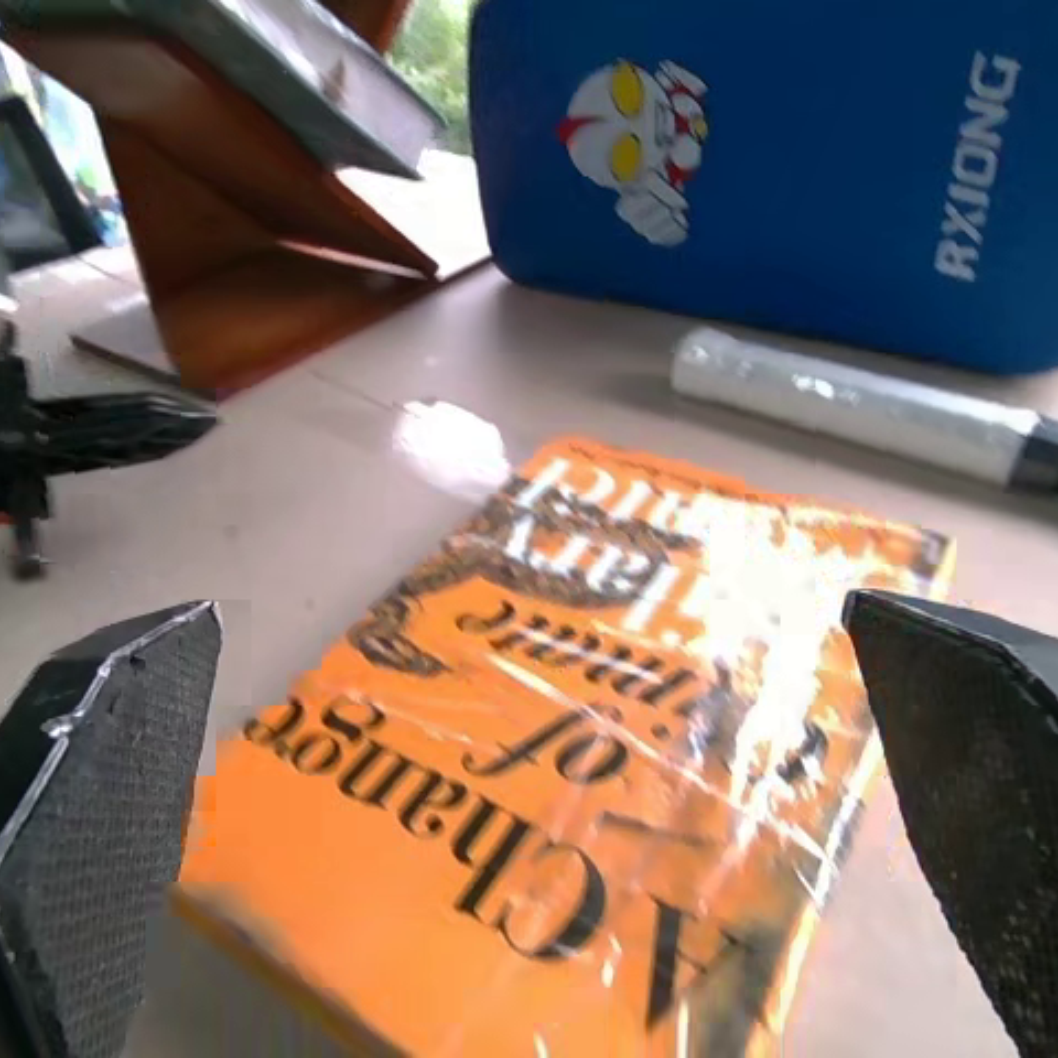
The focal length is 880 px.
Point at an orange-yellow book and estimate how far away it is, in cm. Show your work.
Location: (547, 810)
Endpoints: (310, 672), (840, 860)
Apparent span = √((840 − 310)² + (860 − 672)²) = 562 px
Real span ≈ 13.4 cm
Distance from the camera = focal length × real span ÷ apparent span = 880 × 13.4 ÷ 562 = 21.0 cm
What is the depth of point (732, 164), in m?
0.381
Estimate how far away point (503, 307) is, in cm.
46.8
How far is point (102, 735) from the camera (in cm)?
7.3
